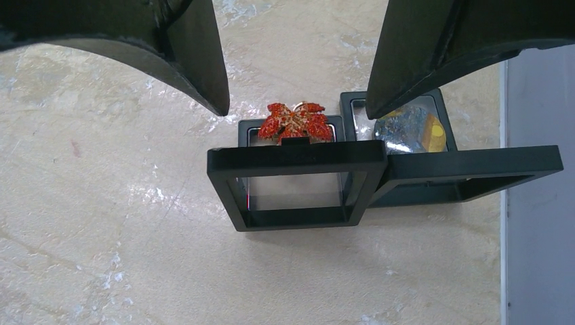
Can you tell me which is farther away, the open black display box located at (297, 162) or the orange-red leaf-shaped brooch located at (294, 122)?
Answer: The orange-red leaf-shaped brooch.
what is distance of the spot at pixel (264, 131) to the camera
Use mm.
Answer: Approx. 189 mm.
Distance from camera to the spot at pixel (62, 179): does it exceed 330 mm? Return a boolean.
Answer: False
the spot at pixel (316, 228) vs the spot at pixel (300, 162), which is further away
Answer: The spot at pixel (316, 228).
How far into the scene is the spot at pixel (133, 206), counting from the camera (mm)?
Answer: Approx. 187 mm.
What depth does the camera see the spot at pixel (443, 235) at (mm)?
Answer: Approx. 175 mm.
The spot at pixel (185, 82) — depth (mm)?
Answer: Approx. 96 mm.
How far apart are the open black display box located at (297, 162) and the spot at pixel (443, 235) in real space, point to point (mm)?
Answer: Approx. 121 mm.
